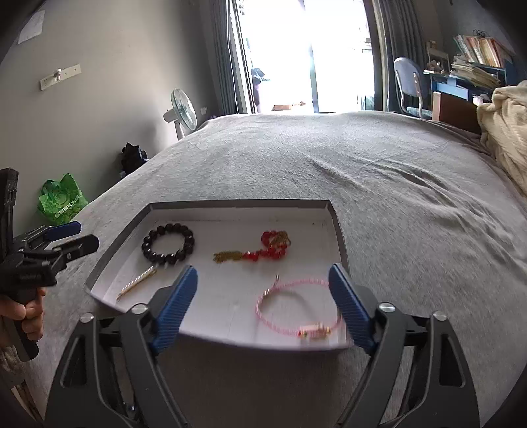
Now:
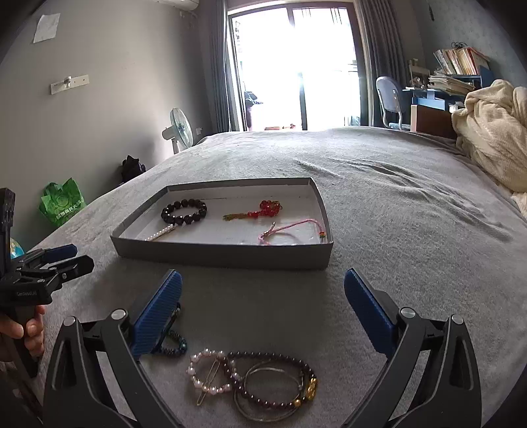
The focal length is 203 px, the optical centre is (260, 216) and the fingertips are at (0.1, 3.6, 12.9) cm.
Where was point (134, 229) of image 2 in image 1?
[112, 269]
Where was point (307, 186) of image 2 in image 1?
[323, 211]
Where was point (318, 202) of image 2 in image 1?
[338, 240]
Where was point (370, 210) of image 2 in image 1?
[401, 252]
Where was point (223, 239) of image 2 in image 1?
[212, 298]
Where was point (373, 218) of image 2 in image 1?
[405, 267]
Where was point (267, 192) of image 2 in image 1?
[272, 214]
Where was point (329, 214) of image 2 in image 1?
[350, 256]
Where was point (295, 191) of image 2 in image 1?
[308, 215]
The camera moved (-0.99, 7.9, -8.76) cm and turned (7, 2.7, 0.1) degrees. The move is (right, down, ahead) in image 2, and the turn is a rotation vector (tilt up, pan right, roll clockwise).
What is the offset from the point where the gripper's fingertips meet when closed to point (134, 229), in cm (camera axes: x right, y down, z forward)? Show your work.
In image 1: (112, 269)
Lens distortion: too large to triangulate
Estimated depth ≈ 29.0 cm
Right of the camera ≈ -20.9 cm
Down from the camera ≈ 2.3 cm
From the fingertips = (right, down, depth) - fingertips = (-20.9, 2.3, 29.0) - (0.1, 3.6, 12.9) = (-21.0, -1.3, 16.1) cm
Between the fingers? no
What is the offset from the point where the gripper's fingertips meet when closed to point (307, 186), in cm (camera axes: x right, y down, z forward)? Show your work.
In image 1: (323, 211)
Lens distortion: small
Without the rotation = (323, 211) rotated by (-7, -2.7, -0.1) degrees = (313, 236)
Parallax in y = 236 - 186 = 50 px
Pixels from centre = 236 - 216 = 20 px
Depth = (focal length × move down - pixels from centre × move ahead) / parallax = (203 × 7.9 - 20 × (-8.76)) / 50 = (1603.7 - (-175.2)) / 50 = 1778.9 / 50 = 35.6 cm
Right of the camera = (x - centre x) × depth / focal length = (307 - 260) × 35.6 / 203 = 8.2 cm
Down from the camera = (y - centre y) × depth / focal length = (186 - 216) × 35.6 / 203 = -5.3 cm
From the fingertips = (right, down, depth) - fingertips = (8.2, -5.3, 35.6) - (0.1, 3.6, 12.9) = (8.1, -8.9, 22.7) cm
Between the fingers? no
